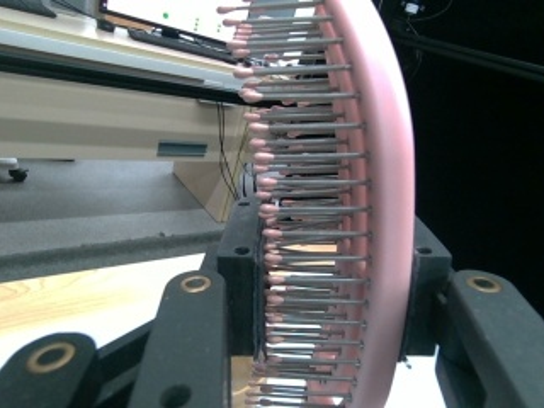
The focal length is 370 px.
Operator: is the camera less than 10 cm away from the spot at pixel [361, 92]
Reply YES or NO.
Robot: YES
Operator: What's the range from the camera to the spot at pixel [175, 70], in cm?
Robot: The camera is 130.8 cm from the spot at pixel [175, 70].
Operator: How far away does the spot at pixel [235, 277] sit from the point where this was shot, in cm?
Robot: The spot at pixel [235, 277] sits about 8.2 cm away.
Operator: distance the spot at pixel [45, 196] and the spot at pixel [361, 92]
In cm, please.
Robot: Estimated: 184.9 cm.
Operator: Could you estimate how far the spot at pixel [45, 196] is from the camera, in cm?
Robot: It's roughly 162.0 cm from the lens.
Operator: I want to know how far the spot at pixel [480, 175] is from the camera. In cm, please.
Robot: 117.3 cm.
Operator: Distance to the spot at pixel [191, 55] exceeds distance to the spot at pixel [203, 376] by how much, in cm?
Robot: It's 139.2 cm farther away.
